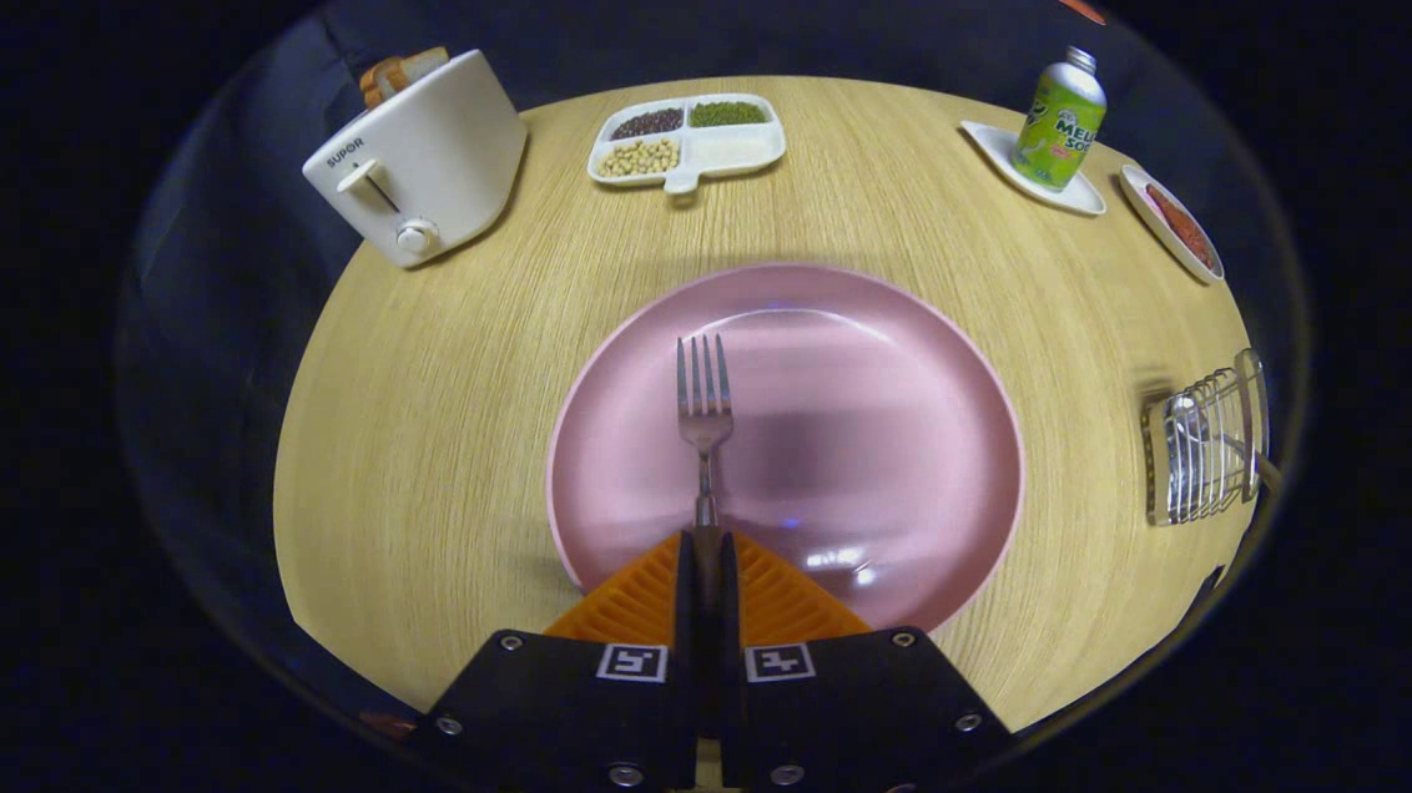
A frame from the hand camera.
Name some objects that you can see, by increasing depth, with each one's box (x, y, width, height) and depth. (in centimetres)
- pink plate: [546, 263, 477, 367]; 17.2 cm
- white divided tray: [586, 94, 200, 101]; 27.4 cm

